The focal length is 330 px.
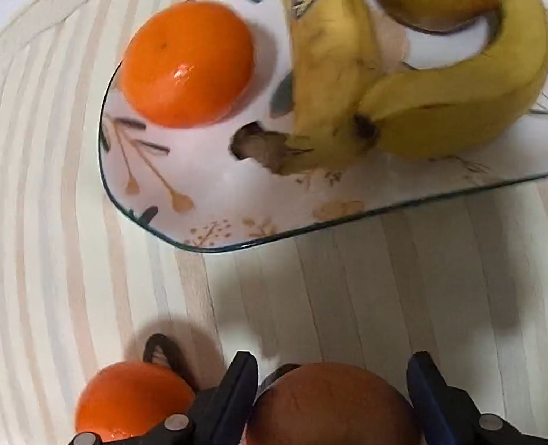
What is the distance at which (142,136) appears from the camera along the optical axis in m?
0.158

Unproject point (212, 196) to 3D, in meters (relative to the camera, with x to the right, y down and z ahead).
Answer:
(-0.027, -0.012, 0.145)

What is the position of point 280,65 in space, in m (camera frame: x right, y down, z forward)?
(0.001, -0.082, 0.159)

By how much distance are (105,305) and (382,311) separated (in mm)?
144

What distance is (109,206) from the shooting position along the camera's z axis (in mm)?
173

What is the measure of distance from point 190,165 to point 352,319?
0.103 m

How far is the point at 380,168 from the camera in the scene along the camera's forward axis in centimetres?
12.7

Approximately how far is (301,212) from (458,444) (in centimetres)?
9.3

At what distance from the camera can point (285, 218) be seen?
0.124 m

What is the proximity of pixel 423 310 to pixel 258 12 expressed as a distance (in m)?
0.182

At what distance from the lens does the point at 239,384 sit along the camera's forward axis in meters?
0.092

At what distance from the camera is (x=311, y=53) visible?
0.122 metres

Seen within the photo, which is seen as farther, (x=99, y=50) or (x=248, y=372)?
(x=99, y=50)

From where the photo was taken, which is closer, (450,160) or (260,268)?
(450,160)

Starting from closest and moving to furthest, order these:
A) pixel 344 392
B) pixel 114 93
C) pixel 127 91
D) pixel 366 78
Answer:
1. pixel 344 392
2. pixel 366 78
3. pixel 127 91
4. pixel 114 93

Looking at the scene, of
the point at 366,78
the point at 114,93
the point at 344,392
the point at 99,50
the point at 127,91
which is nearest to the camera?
the point at 344,392

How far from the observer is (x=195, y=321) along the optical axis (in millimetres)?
148

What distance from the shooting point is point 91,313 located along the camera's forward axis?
163 millimetres

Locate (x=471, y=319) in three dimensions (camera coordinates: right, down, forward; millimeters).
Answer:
(85, 41, 120)

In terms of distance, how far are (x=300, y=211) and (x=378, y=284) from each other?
46 mm

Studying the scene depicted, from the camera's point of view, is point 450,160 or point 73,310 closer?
point 450,160

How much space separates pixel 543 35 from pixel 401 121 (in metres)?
0.105

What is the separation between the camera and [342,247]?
139mm
